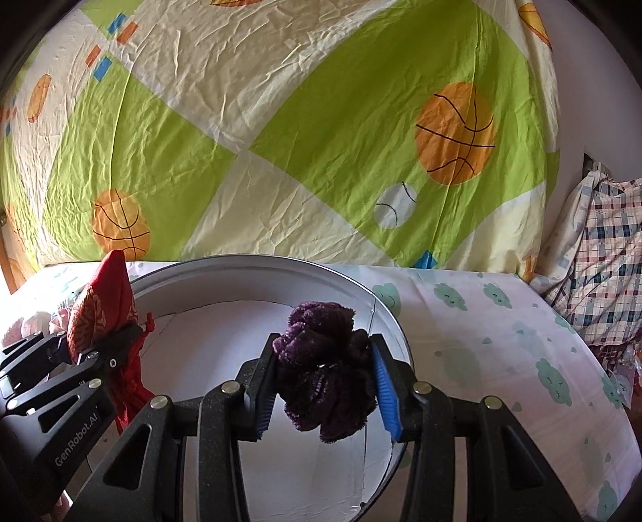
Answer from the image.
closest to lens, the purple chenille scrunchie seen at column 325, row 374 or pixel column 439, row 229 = purple chenille scrunchie seen at column 325, row 374
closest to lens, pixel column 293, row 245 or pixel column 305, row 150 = pixel column 305, row 150
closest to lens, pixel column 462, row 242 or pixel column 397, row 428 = pixel column 397, row 428
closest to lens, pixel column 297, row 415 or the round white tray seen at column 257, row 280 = pixel column 297, row 415
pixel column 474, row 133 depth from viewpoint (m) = 0.261
